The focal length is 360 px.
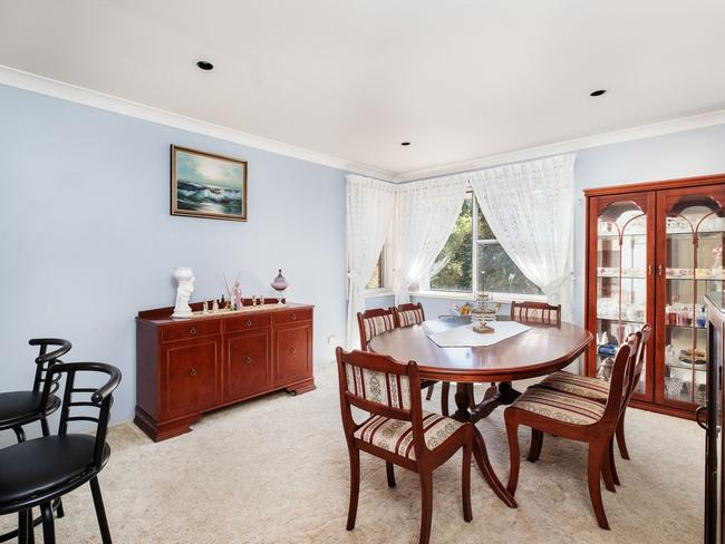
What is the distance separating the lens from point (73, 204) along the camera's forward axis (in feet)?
8.75

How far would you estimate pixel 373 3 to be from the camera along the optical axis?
1758 mm

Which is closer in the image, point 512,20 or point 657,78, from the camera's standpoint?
point 512,20

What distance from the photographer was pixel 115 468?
2307mm

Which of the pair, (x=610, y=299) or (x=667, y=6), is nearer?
(x=667, y=6)

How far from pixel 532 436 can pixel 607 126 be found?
2823 mm

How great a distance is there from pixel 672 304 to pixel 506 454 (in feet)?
6.62

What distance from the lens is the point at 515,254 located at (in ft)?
13.4

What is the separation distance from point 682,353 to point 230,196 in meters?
4.25

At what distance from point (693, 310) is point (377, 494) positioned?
2945 millimetres

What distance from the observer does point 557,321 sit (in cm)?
309

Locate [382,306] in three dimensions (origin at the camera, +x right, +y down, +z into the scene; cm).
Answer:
(28, 48, 515)

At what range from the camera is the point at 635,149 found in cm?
341

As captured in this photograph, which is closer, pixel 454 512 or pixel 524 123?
pixel 454 512

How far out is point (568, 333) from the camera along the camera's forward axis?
261cm

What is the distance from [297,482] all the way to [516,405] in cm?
137

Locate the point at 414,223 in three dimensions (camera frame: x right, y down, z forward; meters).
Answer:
(0.72, -0.67, 5.01)

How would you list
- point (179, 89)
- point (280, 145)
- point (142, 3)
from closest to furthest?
point (142, 3) → point (179, 89) → point (280, 145)

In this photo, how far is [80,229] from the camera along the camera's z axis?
271cm

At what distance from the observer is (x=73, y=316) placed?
2.68 metres

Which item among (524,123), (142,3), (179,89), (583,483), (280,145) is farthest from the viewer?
(280,145)

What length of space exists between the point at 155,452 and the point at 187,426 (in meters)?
0.33

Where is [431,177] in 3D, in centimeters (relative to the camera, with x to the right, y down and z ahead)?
(93, -127, 490)
